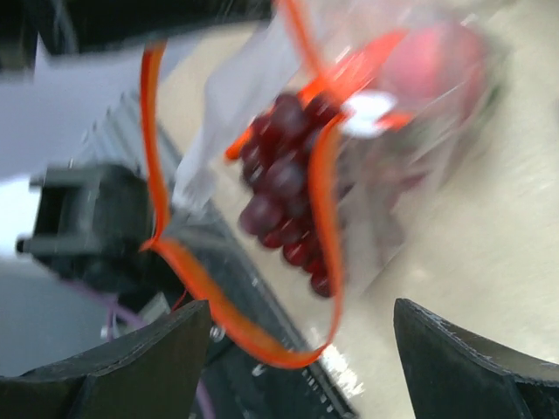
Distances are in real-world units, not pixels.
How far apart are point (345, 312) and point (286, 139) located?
15.9cm

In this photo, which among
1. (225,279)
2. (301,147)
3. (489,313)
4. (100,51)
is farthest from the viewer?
(225,279)

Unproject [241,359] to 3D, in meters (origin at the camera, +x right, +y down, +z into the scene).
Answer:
(-0.032, 0.128, 0.323)

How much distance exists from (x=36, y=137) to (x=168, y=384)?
536 millimetres

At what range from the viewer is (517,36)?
1.005ft

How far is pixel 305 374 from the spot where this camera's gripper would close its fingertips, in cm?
17.5

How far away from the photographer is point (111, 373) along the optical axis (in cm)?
7.4

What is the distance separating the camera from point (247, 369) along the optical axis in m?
0.317

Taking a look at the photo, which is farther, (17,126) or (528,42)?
(17,126)

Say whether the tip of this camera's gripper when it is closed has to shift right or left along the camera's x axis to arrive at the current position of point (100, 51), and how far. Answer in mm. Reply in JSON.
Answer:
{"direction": "left", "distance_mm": 69}

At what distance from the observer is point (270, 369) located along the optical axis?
308 mm

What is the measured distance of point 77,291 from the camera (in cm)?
44.8

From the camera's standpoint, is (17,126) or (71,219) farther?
(17,126)

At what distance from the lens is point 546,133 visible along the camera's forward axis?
0.269 m

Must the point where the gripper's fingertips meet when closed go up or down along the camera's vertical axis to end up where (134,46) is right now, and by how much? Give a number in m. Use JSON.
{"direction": "up", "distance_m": 0.097}

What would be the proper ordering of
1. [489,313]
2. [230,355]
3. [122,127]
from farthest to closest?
1. [122,127]
2. [230,355]
3. [489,313]

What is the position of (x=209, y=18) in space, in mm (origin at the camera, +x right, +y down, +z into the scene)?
(-27, -75, 150)

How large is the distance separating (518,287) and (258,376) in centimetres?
20.8

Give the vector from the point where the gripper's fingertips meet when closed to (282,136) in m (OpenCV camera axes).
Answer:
(-0.005, -0.078, 0.063)

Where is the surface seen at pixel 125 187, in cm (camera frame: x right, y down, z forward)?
(-11.2, -1.6, 28.4)

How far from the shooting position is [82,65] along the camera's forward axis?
498 mm

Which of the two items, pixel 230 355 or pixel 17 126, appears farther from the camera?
pixel 17 126

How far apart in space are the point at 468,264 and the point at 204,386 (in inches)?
9.44

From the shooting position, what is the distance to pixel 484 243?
0.265m

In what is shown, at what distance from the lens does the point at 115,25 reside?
0.134 metres

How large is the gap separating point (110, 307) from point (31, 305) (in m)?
0.149

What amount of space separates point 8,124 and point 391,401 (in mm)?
542
